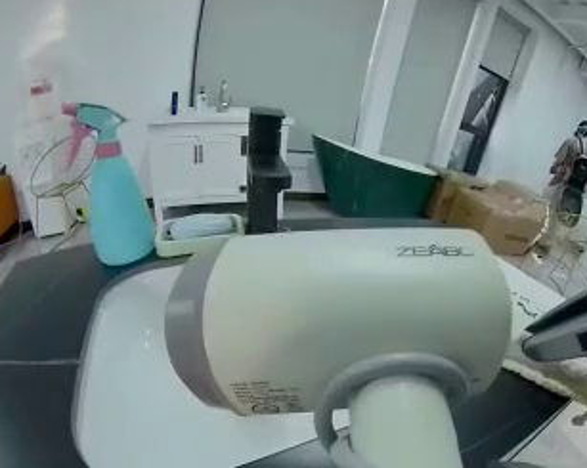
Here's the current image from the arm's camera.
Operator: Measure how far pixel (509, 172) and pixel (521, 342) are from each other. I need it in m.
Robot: 4.20m
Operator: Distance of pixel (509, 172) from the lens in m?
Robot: 3.32m
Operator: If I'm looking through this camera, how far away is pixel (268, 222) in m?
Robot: 0.45m
